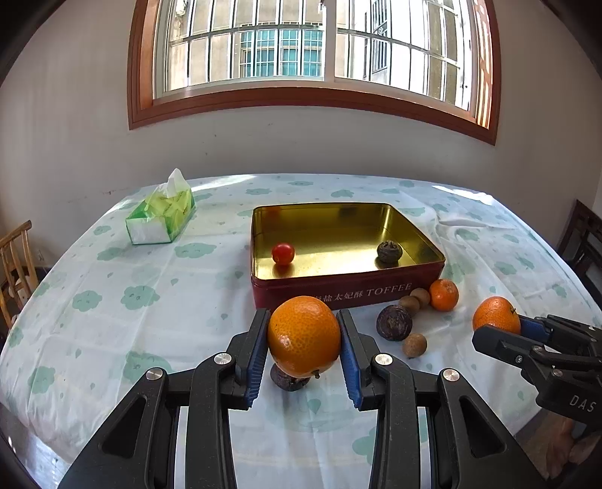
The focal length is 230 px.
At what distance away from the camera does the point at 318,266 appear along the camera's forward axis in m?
0.314

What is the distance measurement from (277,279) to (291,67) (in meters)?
0.940

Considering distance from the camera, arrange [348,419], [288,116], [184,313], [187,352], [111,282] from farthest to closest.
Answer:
[288,116]
[111,282]
[184,313]
[187,352]
[348,419]

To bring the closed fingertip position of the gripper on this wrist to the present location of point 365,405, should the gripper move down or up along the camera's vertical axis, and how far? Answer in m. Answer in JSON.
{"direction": "down", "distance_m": 0.017}

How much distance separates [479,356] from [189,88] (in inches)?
44.05

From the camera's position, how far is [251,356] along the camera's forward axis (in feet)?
0.264

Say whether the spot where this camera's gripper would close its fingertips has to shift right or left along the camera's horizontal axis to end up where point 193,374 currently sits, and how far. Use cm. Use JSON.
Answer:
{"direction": "left", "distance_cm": 4.1}

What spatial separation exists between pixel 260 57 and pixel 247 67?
2.77 inches

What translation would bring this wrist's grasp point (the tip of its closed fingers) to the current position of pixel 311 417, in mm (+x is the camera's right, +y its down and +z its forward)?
(8, 96, 22)

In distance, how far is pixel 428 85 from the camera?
2.463 ft

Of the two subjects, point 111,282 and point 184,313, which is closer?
point 184,313

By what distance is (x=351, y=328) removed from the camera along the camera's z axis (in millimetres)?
101

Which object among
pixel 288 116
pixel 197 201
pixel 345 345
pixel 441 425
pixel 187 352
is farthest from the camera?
pixel 288 116

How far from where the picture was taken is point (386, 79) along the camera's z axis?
2.484 ft

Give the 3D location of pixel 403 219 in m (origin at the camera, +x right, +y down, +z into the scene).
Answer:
(0.162, -0.056, 0.342)

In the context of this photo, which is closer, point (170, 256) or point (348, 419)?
point (348, 419)

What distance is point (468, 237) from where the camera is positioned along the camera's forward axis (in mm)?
403

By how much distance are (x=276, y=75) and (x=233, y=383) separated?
1013 mm

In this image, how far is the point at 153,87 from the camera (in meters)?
0.601

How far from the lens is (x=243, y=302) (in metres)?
0.255

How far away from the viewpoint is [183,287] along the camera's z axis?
0.268 meters

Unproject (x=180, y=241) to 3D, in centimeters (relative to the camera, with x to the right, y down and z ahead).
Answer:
(-20.8, -2.2, 35.6)

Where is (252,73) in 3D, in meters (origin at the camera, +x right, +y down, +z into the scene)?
(-0.207, -0.754, 0.730)

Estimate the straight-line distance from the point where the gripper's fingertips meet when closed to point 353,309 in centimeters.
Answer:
13.8

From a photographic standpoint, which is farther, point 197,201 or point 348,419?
point 197,201

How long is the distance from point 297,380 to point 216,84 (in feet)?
3.188

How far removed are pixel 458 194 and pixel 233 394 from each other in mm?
853
